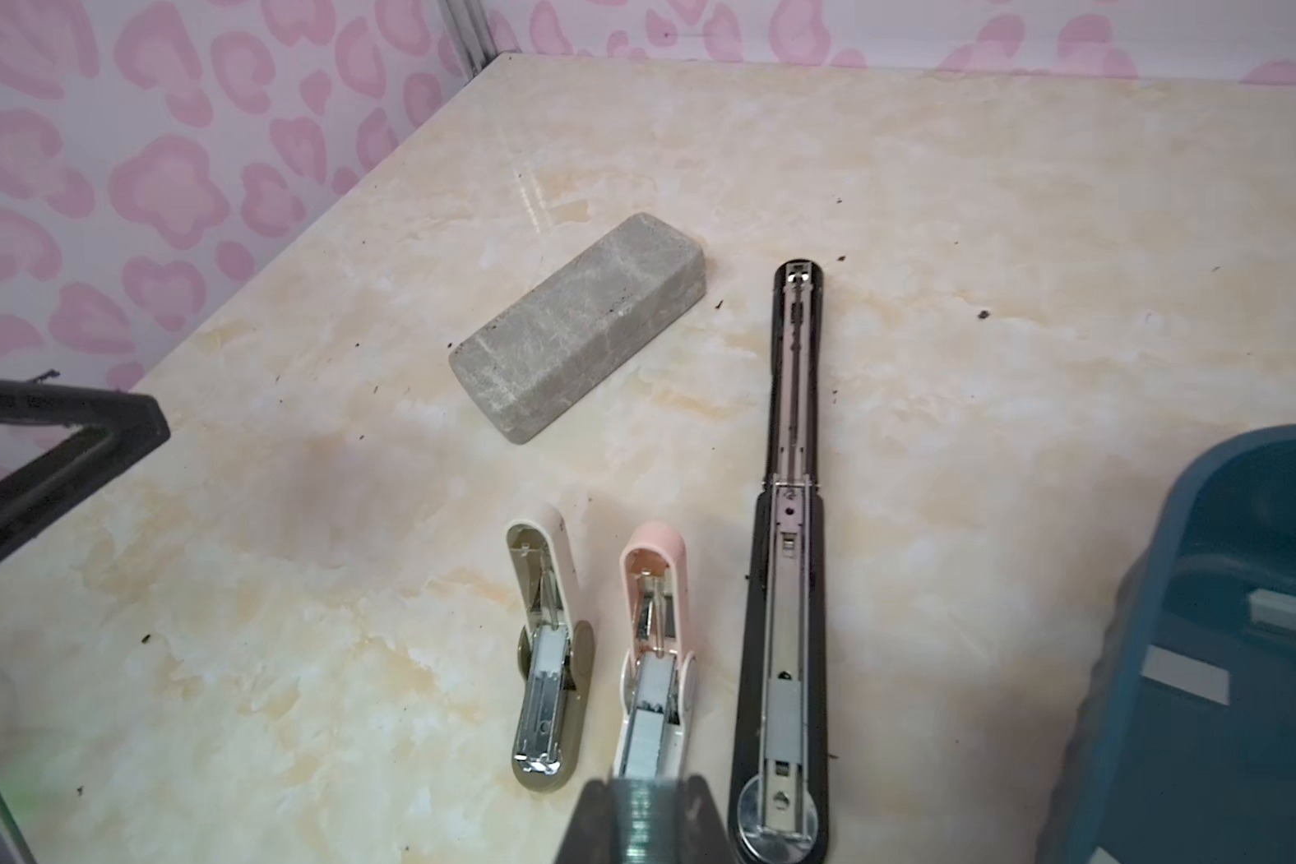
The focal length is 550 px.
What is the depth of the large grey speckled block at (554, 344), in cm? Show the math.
Real size ≈ 15.9 cm
Opposite edges: (477, 405), (689, 239)
Size in pixels = √((689 - 477)² + (405 - 239)²) = 269 px
Distance from the camera = focal length · real size / size in pixels = 550 · 15.9 / 269 = 32.5 cm
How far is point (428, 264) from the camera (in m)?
0.453
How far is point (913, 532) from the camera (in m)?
0.254
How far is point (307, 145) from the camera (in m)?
0.585
